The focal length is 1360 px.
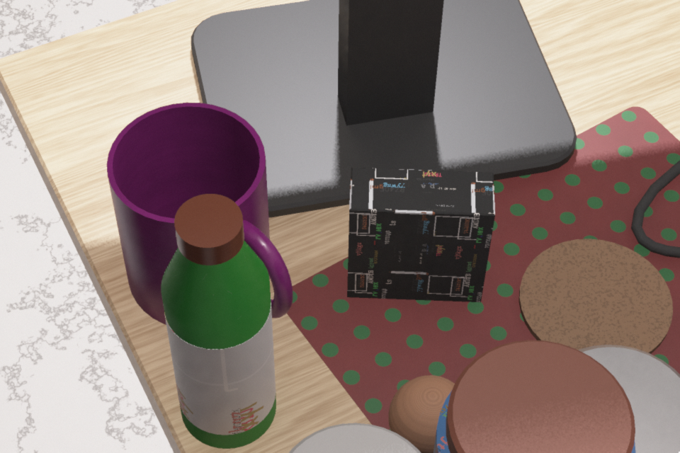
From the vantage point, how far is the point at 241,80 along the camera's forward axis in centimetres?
85.6

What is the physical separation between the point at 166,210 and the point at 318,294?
3.99 inches

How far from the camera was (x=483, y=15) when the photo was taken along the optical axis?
89.4 cm

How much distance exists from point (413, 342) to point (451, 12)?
25.3cm

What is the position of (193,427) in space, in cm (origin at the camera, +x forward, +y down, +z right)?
(70.4, 10.4, -7.6)

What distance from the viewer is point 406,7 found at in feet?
2.513

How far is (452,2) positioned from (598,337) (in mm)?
268

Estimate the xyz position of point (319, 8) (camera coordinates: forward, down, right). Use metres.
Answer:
(0.897, -0.144, -0.014)

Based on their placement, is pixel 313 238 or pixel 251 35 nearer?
pixel 313 238

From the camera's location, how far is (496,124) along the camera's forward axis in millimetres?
836

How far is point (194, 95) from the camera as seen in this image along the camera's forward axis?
862mm

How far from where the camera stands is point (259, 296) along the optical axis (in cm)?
62.6

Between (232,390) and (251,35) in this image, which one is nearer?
(232,390)

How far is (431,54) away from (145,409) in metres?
0.763

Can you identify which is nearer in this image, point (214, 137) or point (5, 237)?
point (214, 137)

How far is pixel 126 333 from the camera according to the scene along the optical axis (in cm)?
75.3

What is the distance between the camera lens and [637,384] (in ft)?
2.280

